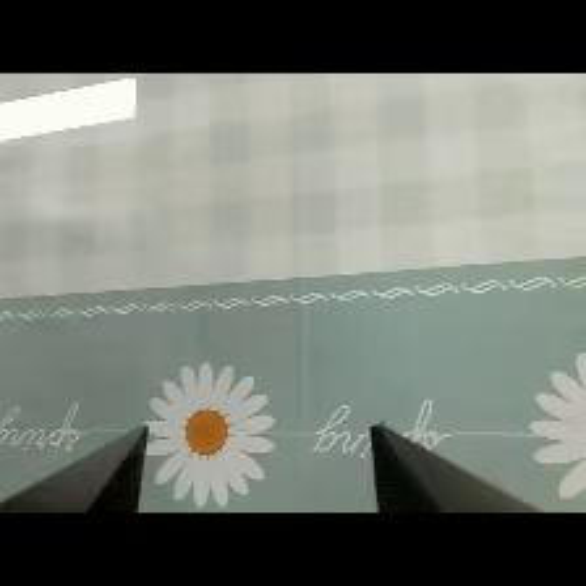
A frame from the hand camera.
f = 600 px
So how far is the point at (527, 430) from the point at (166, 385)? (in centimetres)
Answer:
Straight line: 29.6 centimetres.
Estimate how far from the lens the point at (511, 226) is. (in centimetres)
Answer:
Roughly 47.8 centimetres.
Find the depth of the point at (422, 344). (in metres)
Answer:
About 0.479 metres.
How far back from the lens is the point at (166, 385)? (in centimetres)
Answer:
Depth: 53.8 centimetres.
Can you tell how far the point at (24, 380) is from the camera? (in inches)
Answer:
That's 23.0 inches.
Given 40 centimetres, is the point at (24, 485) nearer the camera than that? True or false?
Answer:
false
